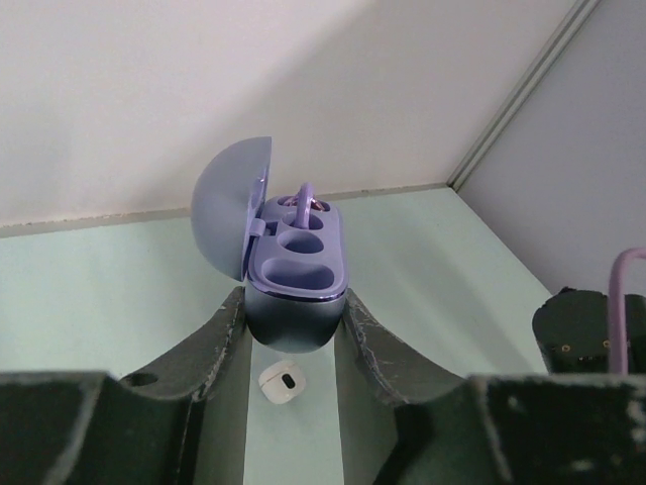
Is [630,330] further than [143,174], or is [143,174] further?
[143,174]

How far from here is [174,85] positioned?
0.522 m

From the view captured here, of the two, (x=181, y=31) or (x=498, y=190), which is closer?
(x=181, y=31)

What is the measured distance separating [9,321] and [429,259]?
65.3 cm

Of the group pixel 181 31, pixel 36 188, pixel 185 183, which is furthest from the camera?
pixel 185 183

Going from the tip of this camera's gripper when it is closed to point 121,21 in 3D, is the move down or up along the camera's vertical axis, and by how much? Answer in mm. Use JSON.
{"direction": "up", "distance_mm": 249}

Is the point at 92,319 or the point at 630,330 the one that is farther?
the point at 92,319

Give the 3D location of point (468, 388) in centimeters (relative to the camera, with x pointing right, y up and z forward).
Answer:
(1.1, -1.1, 3.4)

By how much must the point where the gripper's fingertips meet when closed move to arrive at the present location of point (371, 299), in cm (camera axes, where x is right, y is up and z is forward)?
(8.5, -7.1, 54.1)

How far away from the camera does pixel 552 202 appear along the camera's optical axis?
36.01 inches

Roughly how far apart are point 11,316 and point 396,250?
590 millimetres

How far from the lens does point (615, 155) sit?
81.4cm

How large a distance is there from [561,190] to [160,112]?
0.778 metres

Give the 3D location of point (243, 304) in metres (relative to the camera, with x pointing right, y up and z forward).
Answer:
(-0.023, -0.018, 0.122)

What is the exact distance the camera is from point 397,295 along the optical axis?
71.8cm

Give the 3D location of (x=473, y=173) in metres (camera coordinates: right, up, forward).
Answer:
(0.356, 0.164, 1.045)

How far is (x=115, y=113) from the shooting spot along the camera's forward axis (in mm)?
510

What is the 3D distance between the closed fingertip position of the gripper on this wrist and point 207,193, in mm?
53

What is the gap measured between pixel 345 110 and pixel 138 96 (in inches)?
12.83

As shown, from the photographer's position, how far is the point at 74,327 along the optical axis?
1.575 ft

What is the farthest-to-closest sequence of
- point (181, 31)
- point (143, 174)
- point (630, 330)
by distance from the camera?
point (143, 174), point (181, 31), point (630, 330)

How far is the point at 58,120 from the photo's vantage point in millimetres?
479

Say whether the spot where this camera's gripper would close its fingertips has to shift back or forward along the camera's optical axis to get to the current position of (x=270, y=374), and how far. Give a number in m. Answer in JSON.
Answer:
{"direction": "back", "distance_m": 0.070}

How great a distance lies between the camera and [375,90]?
2.321ft

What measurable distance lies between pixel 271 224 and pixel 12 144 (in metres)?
0.492

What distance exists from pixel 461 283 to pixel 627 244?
0.317 meters

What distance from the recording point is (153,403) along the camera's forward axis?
0.031 meters
